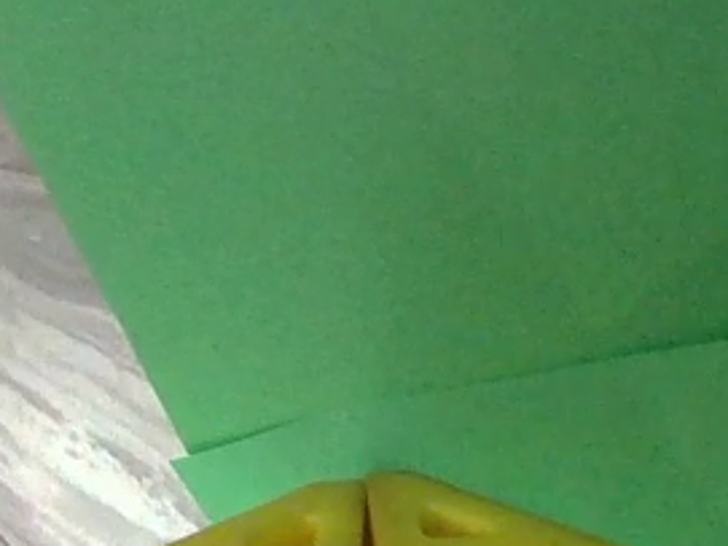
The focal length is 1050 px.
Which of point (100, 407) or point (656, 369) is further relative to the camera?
point (100, 407)

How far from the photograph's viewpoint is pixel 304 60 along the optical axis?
0.260ft

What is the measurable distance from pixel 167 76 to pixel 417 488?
0.136 feet

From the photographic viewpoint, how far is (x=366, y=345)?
8.8cm

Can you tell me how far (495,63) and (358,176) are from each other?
0.057 feet

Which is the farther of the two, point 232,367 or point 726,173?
point 232,367

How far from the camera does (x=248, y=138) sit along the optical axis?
88mm

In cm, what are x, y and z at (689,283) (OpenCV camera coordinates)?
(2.0, 0.1, 6.4)

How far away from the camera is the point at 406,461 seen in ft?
0.298

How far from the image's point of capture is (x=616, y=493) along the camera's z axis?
0.247 feet

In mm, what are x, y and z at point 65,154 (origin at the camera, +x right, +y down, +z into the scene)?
(-32, -13, 112)

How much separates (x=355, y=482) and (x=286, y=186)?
0.086 feet

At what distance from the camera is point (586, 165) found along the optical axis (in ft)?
0.214

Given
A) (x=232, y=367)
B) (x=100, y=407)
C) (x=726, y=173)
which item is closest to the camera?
(x=726, y=173)

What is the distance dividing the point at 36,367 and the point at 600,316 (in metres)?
0.097

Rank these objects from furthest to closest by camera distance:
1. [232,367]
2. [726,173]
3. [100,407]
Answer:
1. [100,407]
2. [232,367]
3. [726,173]

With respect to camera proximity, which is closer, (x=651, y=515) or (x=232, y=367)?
(x=651, y=515)

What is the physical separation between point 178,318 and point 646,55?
0.207 ft

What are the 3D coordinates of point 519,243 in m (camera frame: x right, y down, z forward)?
(0.011, -0.002, 0.072)

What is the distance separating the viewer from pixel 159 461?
0.129 metres

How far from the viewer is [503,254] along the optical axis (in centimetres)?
7.3

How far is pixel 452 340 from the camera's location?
3.18 inches
